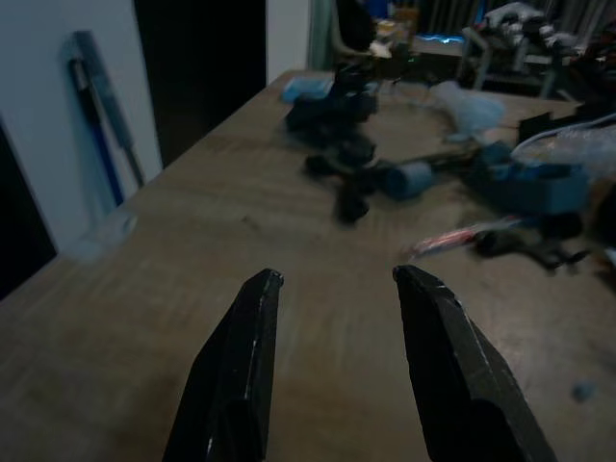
- Does pixel x=400, y=175 lie farther from the camera than pixel x=151, y=446? Return JSON.
- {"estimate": true}
- Which object has the greater depth, pixel x=545, y=351 or pixel x=166, y=391? Return JSON.
- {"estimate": "pixel x=545, y=351"}
- How far does the camera sit from pixel x=348, y=125? Measure in cm. Return JSON.
- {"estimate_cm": 43.3}
